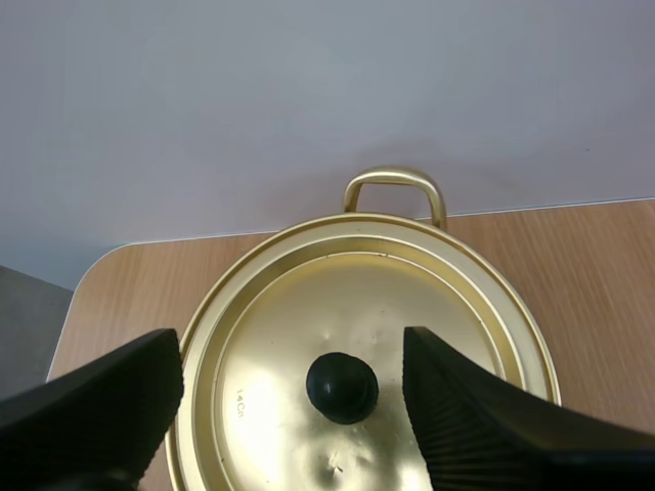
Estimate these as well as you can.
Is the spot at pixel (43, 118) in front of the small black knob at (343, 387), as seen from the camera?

No

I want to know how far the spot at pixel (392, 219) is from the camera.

Roughly 7.8 inches

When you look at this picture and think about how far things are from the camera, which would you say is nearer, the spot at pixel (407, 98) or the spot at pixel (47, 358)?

The spot at pixel (407, 98)

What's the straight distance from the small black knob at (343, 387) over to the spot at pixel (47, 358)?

Roughly 57.0 inches

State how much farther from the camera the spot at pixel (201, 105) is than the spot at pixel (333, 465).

Roughly 1.1 inches

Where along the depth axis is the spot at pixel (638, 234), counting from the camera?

Roughly 9.7 inches

